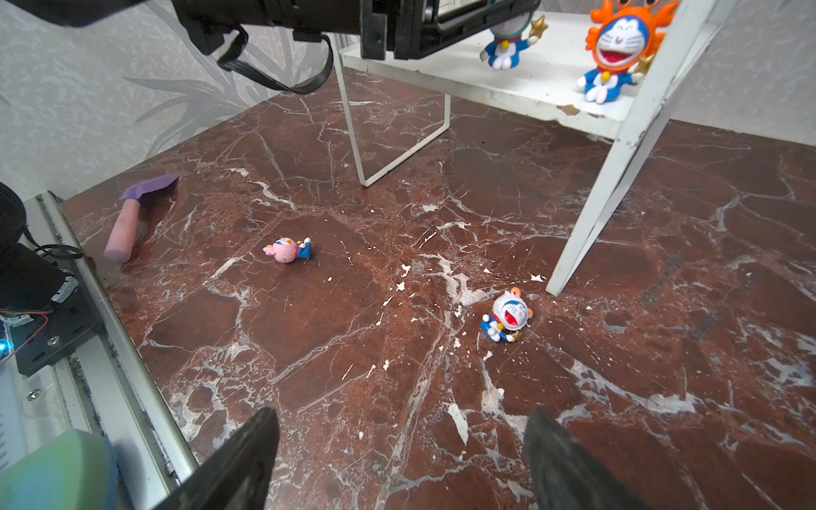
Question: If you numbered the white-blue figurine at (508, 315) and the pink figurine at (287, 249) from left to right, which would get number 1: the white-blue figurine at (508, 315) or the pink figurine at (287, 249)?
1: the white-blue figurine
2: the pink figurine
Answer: 2

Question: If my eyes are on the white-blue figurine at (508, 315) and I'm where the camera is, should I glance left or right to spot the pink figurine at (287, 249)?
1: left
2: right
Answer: 1

